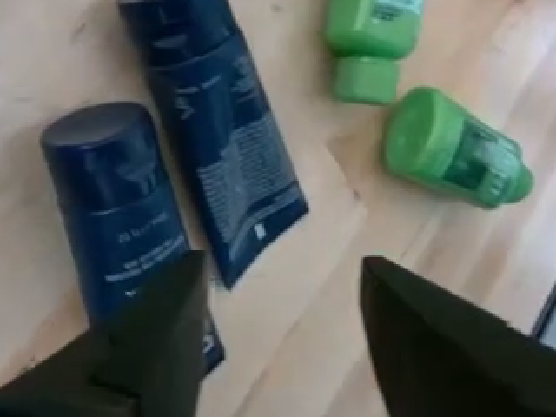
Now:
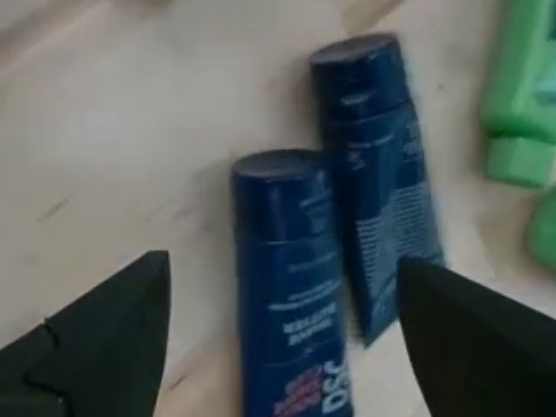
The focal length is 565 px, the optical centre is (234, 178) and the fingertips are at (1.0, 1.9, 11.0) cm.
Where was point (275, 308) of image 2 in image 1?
[113, 278]
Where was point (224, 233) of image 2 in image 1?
[48, 204]
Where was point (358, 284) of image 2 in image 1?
[211, 229]
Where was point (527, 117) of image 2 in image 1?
[369, 34]
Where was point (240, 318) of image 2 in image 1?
[82, 293]
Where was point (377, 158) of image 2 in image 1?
[208, 102]
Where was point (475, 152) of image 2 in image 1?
[321, 73]
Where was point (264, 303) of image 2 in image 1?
[102, 275]
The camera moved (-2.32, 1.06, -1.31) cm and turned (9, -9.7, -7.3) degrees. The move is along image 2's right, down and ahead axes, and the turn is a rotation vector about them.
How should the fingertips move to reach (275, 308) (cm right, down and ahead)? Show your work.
Same point in image 1: (113, 278)
Lens distortion: small
With the camera's turn undone = (113, 278) rotated by (-9, 9.7, 7.3) degrees = (190, 359)
Shift in x = 190 - 275 = -85 px
Pixels from centre = 190 - 234 = -44 px
Depth = (focal length · move right - pixels from centre · move ahead) / shift = (565 · (-2.32) - (-44) · (-1.31)) / (-85) = (-1310.8 - 57.64) / (-85) = -1368.44 / (-85) = 16.1 cm
Right of the camera = (x - centre x) · depth / focal length = (275 - 234) · 16.1 / 565 = 1.2 cm
Down from the camera = (y - centre y) · depth / focal length = (308 - 178) · 16.1 / 565 = 3.7 cm
Offset = (right, down, depth) - fingertips = (1.2, 3.7, 16.1) - (1.0, 1.9, 11.0) = (0.2, 1.8, 5.1) cm
Between the fingers? no
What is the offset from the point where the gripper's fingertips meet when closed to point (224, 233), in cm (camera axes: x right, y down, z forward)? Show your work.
Same point in image 1: (48, 204)
Lens distortion: small
With the camera's turn undone = (48, 204) rotated by (-9, 9.7, 7.3) degrees = (140, 274)
Shift in x = 140 - 224 = -84 px
Pixels from centre = 140 - 234 = -94 px
Depth = (focal length · move right - pixels from centre · move ahead) / shift = (565 · (-2.32) - (-94) · (-1.31)) / (-84) = (-1310.8 - 123.14) / (-84) = -1433.94 / (-84) = 17.1 cm
Right of the camera = (x - centre x) · depth / focal length = (224 - 234) · 17.1 / 565 = -0.3 cm
Down from the camera = (y - centre y) · depth / focal length = (233 - 178) · 17.1 / 565 = 1.7 cm
Offset = (right, down, depth) - fingertips = (-0.3, 1.7, 17.1) - (1.0, 1.9, 11.0) = (-1.3, -0.2, 6.1) cm
Between the fingers? no
